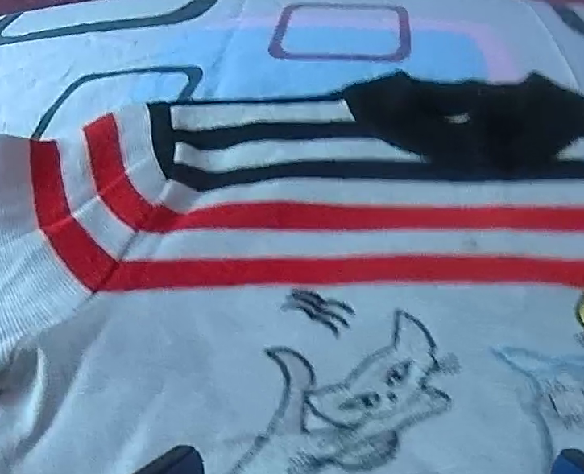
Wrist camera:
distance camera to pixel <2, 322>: 24.9 centimeters
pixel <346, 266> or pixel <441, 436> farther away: Pixel <346, 266>
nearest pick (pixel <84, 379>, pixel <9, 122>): Pixel <84, 379>
